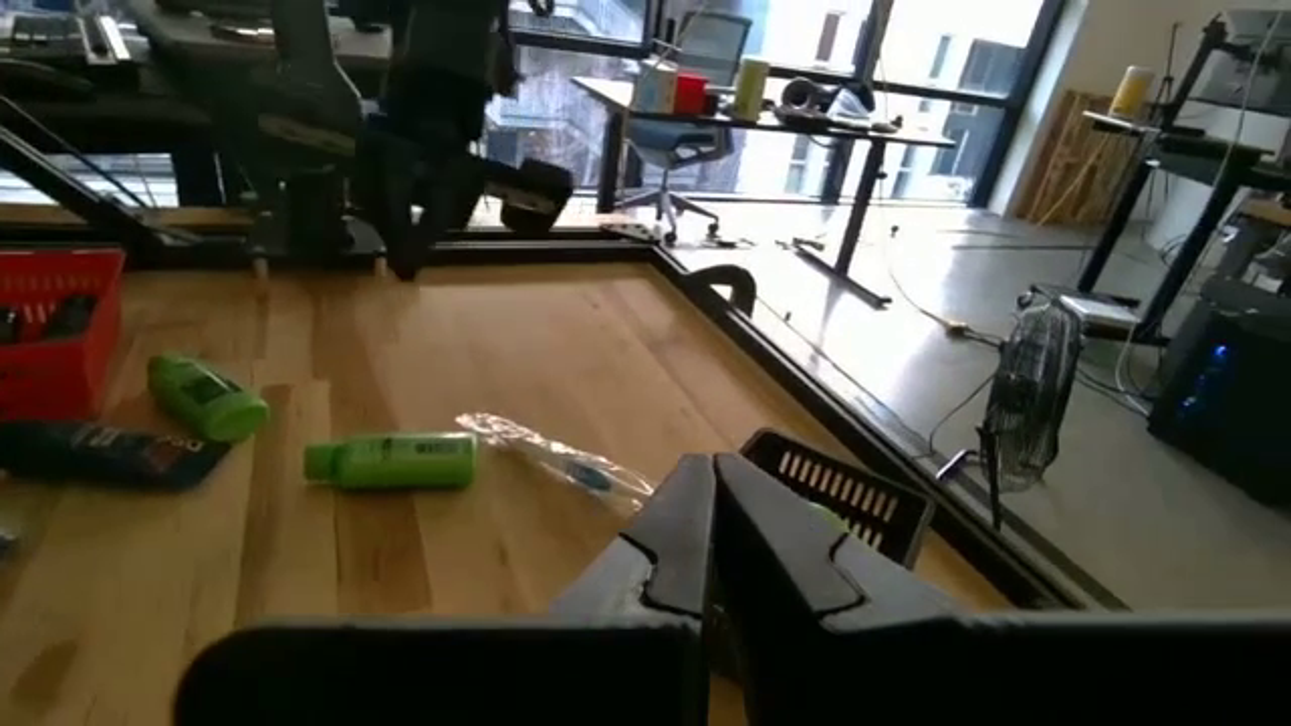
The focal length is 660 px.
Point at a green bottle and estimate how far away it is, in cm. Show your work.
Pixel: (198, 396)
Opposite edges: (186, 424), (218, 373)
Size in pixels = √((218 - 186)² + (424 - 373)²) = 60 px
Actual size ≈ 3.7 cm
Distance from the camera = focal length · actual size / size in pixels = 660 · 3.7 / 60 = 40.7 cm
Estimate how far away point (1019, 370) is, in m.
1.742
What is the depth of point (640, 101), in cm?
242.3
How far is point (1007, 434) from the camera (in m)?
1.734
